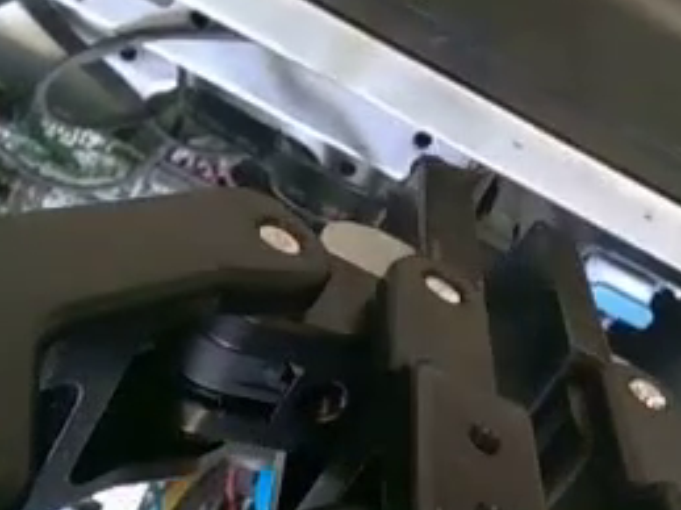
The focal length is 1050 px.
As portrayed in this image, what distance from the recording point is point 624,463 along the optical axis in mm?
109

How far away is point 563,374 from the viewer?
129 millimetres

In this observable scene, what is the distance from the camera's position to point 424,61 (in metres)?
0.184

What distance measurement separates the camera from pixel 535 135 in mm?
186

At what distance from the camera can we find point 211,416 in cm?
11.0

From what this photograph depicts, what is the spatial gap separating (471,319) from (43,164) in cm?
27.5

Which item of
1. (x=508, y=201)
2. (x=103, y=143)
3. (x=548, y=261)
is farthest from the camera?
(x=103, y=143)

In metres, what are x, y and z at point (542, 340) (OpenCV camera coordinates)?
(0.027, 0.011, 0.136)

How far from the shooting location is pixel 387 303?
115 mm

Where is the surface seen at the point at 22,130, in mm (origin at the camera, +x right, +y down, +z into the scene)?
(-105, -41, 361)

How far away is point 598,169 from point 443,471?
11.3 cm

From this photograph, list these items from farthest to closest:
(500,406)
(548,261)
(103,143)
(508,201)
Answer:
(103,143), (508,201), (548,261), (500,406)

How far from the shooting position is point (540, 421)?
0.418ft

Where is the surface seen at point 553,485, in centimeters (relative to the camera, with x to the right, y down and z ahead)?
(2.5, 2.7, 11.8)

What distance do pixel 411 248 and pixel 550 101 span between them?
61 mm

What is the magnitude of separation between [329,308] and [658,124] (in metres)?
0.093

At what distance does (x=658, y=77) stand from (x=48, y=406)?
125mm

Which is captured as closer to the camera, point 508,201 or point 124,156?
point 508,201

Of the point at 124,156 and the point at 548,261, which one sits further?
the point at 124,156

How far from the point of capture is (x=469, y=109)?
0.609 feet

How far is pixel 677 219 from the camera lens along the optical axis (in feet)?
0.619

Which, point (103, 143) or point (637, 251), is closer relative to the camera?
point (637, 251)
